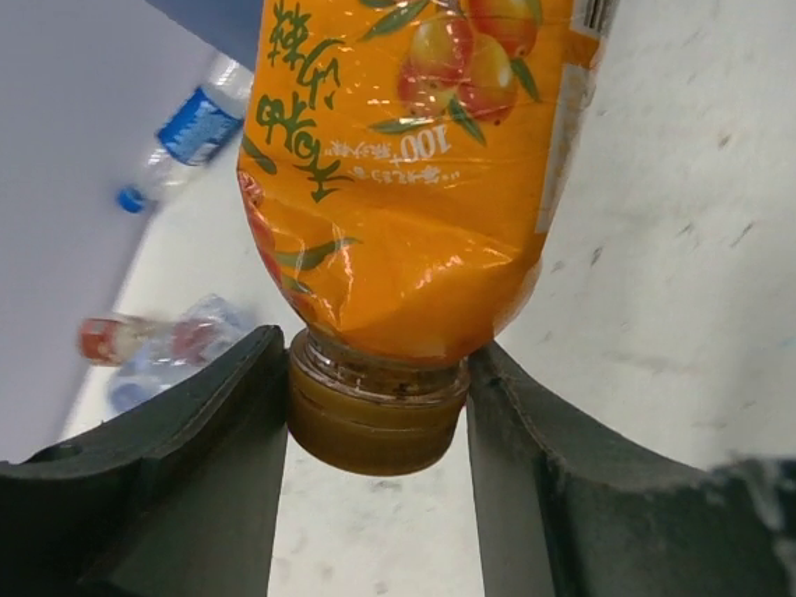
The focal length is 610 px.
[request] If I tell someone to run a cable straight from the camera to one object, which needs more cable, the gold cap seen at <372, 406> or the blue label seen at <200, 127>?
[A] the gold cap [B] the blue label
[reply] [B]
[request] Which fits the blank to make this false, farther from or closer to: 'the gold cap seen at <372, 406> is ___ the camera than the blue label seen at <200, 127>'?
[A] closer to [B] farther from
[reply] [B]
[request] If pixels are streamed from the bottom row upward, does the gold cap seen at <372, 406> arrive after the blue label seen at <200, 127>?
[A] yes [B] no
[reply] [B]
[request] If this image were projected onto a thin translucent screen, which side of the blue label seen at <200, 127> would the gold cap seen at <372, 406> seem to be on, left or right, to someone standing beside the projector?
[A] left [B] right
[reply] [B]
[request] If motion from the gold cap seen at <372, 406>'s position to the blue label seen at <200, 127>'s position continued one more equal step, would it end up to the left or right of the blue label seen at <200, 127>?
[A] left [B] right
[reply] [A]
